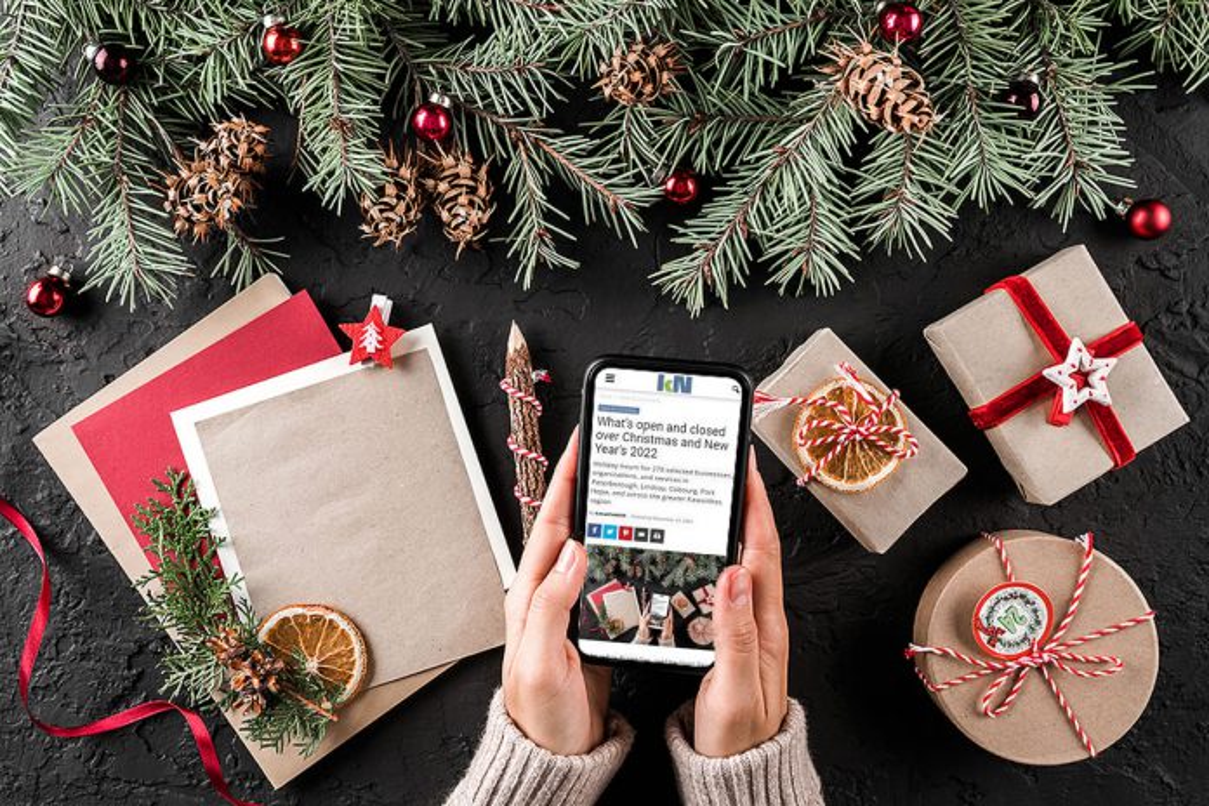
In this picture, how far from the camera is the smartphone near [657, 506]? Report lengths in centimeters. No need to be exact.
around 54 cm
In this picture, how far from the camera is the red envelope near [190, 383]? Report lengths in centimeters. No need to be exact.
around 62 cm
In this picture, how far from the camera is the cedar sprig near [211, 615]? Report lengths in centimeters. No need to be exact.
around 60 cm
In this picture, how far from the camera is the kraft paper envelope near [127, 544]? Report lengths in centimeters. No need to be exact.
around 62 cm
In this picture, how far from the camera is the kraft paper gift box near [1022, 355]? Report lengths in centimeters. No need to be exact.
around 58 cm
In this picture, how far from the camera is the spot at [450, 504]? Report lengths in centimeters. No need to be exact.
around 62 cm
